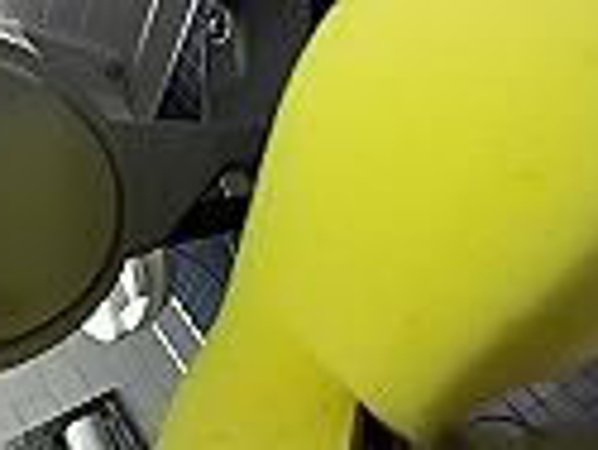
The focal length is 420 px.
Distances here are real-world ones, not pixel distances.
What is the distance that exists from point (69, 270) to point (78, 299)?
0.016m

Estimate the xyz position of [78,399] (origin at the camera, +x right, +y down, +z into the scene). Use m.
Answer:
(-0.552, 0.440, 1.076)

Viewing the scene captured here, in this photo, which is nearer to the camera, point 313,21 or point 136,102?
point 313,21

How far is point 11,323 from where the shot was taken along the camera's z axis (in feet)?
0.582

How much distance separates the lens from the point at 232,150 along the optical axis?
0.293 m

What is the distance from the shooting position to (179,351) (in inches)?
47.71

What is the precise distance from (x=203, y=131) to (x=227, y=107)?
0.443m

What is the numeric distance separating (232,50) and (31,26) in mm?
542

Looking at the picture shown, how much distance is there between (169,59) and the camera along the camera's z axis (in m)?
1.157

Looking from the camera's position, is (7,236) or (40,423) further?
(40,423)

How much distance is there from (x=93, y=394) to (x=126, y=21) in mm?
934

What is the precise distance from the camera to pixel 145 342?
1.211 metres

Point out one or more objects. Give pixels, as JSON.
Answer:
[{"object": "yellow sponge", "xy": [471, 217]}]

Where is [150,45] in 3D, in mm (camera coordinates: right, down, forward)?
(-379, -461, 1099)

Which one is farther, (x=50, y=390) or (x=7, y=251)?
(x=50, y=390)

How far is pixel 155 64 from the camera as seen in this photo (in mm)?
1144

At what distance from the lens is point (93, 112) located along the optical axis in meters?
0.185

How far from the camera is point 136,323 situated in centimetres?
76.4
